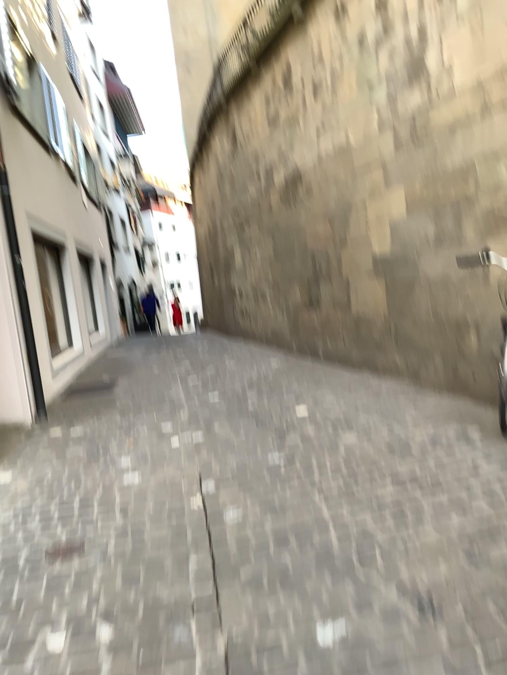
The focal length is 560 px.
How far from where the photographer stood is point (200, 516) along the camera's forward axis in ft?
10.5

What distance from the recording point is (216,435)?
4.82 meters

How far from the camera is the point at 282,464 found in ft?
13.0

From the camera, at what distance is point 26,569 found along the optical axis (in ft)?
8.77

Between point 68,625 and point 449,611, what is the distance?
1.46 m

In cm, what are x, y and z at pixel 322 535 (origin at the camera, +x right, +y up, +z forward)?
(35, -104, 282)

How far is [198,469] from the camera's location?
13.2 ft

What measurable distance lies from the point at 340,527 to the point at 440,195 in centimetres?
275

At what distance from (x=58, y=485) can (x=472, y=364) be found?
3.14 m

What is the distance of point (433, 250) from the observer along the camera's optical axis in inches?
178

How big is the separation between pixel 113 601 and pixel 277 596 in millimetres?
693

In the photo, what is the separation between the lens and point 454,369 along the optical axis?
4.45 metres

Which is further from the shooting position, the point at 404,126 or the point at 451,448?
the point at 404,126

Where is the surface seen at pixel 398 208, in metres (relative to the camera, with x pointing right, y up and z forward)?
(1.29, 1.07, 4.93)

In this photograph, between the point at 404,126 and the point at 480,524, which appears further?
the point at 404,126

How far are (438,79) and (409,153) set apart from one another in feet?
1.99

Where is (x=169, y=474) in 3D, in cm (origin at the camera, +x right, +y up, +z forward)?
(-59, -102, 396)

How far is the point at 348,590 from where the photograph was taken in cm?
229

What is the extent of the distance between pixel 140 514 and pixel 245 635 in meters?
1.38

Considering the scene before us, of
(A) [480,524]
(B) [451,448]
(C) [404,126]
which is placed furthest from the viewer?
(C) [404,126]

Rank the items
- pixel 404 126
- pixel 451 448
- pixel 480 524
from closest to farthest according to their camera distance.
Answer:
1. pixel 480 524
2. pixel 451 448
3. pixel 404 126

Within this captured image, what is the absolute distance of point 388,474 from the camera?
11.6ft

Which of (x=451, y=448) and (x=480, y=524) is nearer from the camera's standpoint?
(x=480, y=524)
